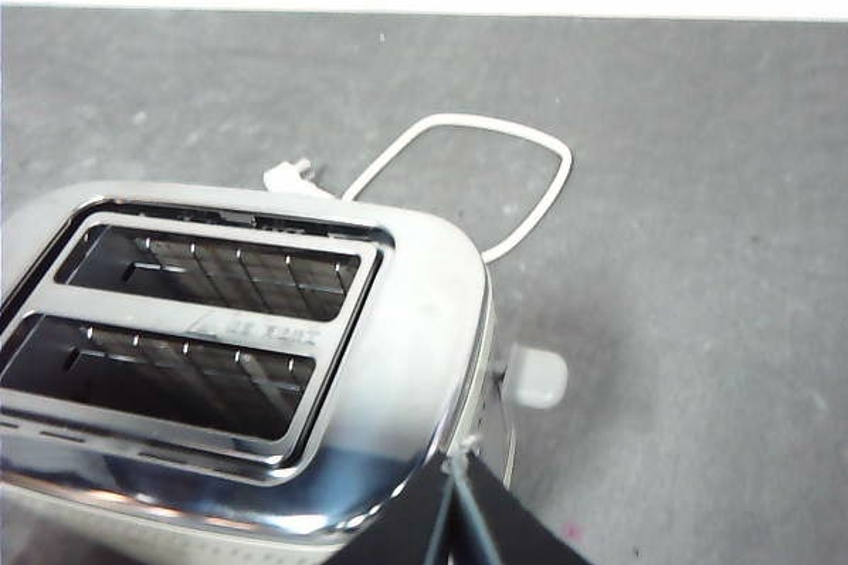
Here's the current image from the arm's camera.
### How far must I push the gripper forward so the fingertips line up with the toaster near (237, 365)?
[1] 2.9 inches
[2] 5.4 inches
2

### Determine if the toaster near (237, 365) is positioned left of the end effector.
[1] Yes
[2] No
1

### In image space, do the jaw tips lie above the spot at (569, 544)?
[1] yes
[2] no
1

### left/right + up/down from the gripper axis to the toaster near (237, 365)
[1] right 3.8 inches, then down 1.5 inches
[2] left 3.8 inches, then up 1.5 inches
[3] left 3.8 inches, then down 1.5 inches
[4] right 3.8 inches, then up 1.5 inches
3

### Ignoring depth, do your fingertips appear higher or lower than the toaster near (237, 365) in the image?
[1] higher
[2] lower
2

